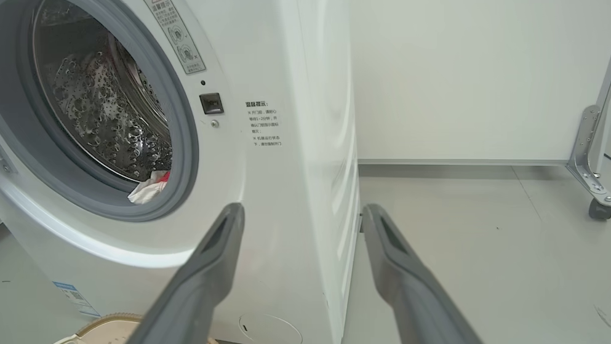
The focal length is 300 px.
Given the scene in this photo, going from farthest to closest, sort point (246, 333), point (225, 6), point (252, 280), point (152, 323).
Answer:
point (246, 333)
point (252, 280)
point (225, 6)
point (152, 323)

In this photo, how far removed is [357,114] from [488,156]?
1.233ft

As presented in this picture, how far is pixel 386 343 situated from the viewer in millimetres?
507

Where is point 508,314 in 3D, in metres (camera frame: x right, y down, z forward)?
(0.365, 0.256, 0.529)

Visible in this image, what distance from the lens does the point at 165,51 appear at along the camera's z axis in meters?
0.29

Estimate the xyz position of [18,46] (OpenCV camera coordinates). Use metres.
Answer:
(-0.369, -0.162, 0.372)

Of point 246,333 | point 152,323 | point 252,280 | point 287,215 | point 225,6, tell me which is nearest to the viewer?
point 152,323

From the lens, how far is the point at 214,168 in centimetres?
34.1

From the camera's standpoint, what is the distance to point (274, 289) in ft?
1.32

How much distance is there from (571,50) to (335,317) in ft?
2.55

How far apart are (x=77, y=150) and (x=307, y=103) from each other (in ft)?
1.33

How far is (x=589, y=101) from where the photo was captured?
74.7cm

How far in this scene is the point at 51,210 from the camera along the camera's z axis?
0.45 meters

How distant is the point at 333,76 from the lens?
42.8 centimetres

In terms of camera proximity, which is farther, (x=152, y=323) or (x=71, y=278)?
(x=71, y=278)

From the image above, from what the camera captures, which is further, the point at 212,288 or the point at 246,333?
the point at 246,333

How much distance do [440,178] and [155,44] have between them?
2.837ft

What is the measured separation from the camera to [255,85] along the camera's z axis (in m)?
0.27

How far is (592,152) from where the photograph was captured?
0.80 metres

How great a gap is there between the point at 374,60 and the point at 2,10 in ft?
2.31

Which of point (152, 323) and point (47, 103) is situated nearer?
point (152, 323)

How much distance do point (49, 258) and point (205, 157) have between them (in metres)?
0.42

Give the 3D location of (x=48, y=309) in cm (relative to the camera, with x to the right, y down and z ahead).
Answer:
(-64.1, 33.8, 66.4)
